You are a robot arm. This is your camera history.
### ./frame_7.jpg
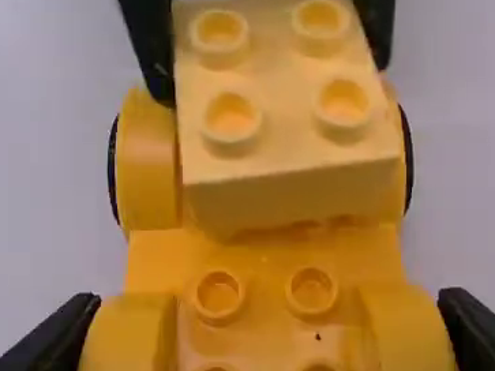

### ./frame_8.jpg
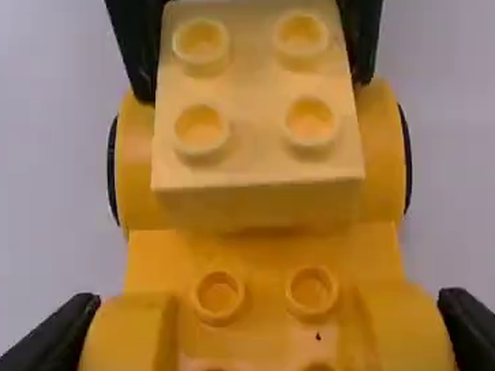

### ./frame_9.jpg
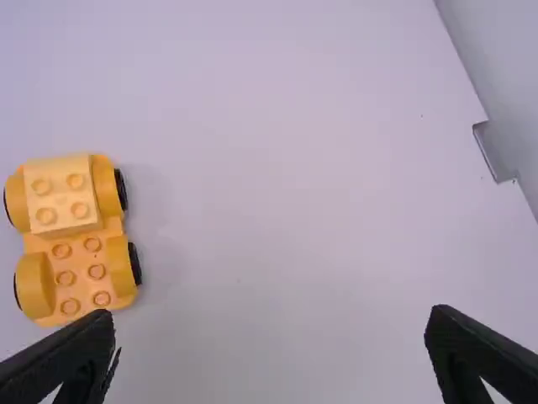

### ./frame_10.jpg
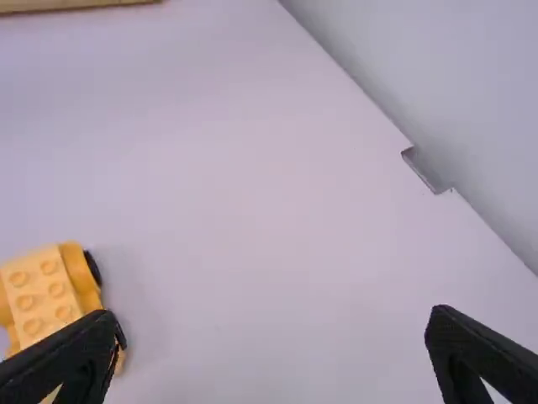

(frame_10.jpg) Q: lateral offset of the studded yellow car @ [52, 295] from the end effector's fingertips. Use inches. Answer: 5.2 in left
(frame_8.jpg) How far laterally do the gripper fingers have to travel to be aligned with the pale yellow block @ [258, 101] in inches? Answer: 0.1 in left
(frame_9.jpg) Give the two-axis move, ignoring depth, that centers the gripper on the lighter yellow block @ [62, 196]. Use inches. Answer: 4.5 in left / 0.0 in up
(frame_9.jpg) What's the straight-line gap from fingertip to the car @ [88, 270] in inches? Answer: 5.5 in
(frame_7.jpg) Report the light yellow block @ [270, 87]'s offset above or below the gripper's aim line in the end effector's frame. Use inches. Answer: 1.6 in up
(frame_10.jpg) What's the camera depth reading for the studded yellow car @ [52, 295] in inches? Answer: 7.7 in
